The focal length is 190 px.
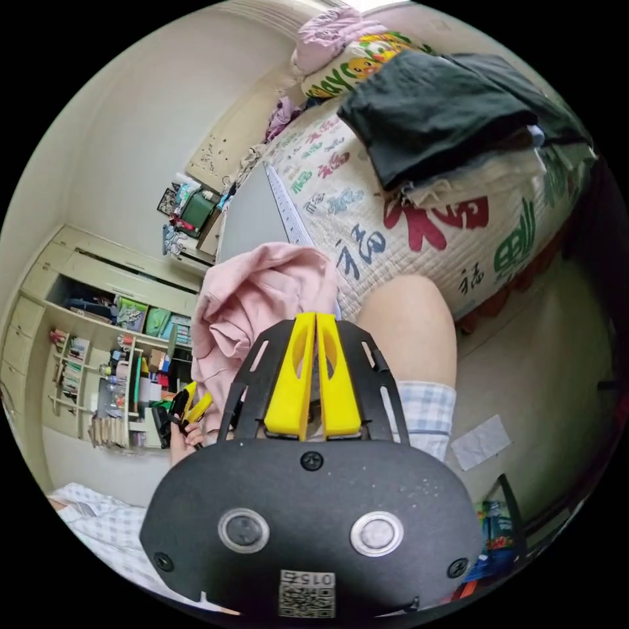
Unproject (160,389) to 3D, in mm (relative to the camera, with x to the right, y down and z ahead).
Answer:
(-1822, 825, 1632)

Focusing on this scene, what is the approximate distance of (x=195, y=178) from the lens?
145.4 centimetres

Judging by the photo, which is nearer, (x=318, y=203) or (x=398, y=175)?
(x=398, y=175)

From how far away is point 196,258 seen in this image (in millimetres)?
1855

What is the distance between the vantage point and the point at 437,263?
0.234 meters

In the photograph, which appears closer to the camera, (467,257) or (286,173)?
(467,257)

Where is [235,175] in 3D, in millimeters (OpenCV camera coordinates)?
(-751, -1344, 1344)

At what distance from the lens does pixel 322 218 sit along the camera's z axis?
1.243ft

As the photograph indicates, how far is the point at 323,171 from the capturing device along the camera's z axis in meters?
0.434

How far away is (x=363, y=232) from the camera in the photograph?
0.956 feet

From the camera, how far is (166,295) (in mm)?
1969

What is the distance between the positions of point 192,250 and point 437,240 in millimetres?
2290

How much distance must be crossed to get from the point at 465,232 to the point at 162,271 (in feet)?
9.814

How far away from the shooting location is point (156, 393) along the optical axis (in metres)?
1.562

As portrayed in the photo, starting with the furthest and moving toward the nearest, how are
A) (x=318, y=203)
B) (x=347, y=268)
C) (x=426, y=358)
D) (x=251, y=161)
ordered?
(x=251, y=161)
(x=318, y=203)
(x=347, y=268)
(x=426, y=358)

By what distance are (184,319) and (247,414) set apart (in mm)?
2696

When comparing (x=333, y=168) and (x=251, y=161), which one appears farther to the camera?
(x=251, y=161)

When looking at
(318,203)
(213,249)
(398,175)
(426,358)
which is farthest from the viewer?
(213,249)

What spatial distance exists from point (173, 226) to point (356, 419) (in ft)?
8.066

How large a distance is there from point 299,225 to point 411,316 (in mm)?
368

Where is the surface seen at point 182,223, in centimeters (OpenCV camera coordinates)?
(-145.6, -104.3, 156.7)

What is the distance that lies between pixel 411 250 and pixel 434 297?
0.103m

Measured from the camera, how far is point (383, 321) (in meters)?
0.177
